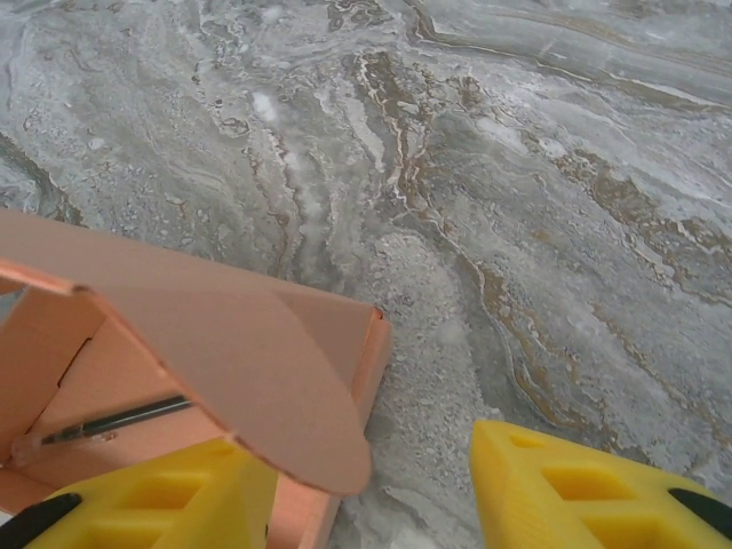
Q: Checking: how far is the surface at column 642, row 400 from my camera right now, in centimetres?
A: around 19.1 cm
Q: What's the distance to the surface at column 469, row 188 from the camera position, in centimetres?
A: around 25.5 cm
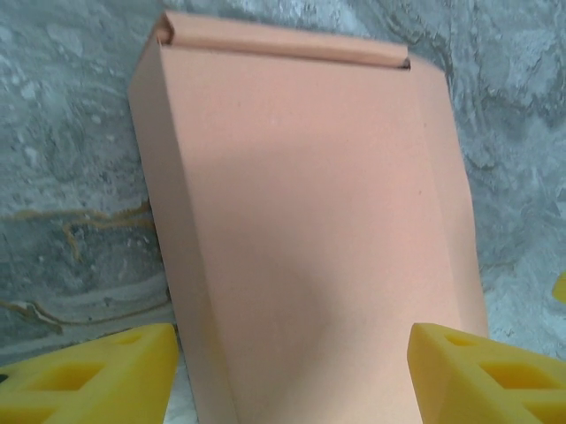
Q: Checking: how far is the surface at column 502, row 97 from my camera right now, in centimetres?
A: around 28.8 cm
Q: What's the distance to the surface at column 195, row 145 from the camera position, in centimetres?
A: around 8.7 cm
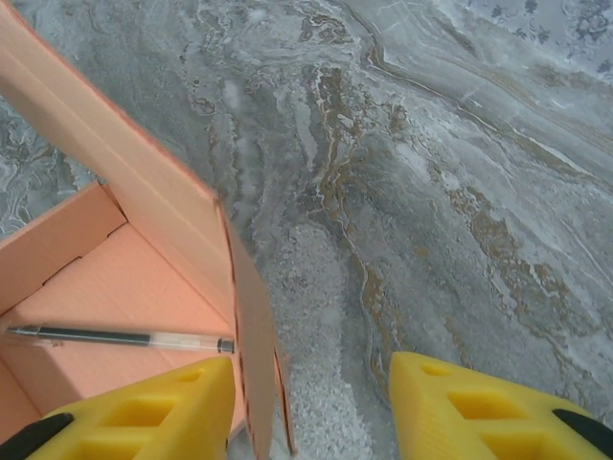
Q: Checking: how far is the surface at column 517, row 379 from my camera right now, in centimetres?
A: around 21.0 cm
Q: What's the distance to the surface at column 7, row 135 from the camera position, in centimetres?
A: around 28.3 cm
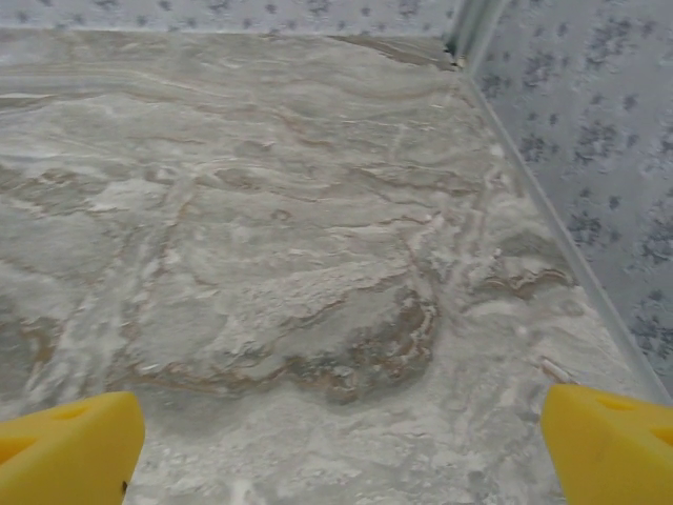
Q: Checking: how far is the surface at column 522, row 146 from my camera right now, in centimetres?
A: around 48.4 cm
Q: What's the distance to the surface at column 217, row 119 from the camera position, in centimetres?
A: around 38.1 cm
